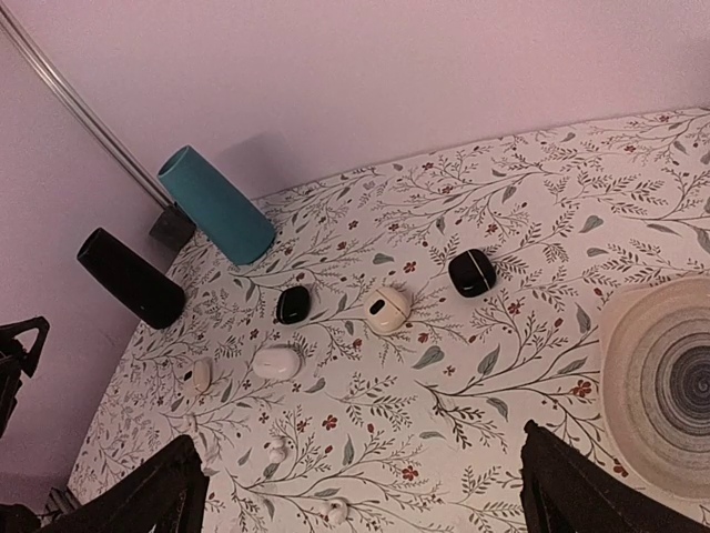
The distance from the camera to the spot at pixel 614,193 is 357 mm.
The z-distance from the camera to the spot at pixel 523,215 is 409 mm.
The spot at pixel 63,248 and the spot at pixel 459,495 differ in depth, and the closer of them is the spot at pixel 459,495.
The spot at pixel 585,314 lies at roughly 301 mm from the camera.
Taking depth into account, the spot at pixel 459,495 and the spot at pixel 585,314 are 193 mm apart.
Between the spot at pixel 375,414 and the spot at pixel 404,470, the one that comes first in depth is the spot at pixel 404,470.
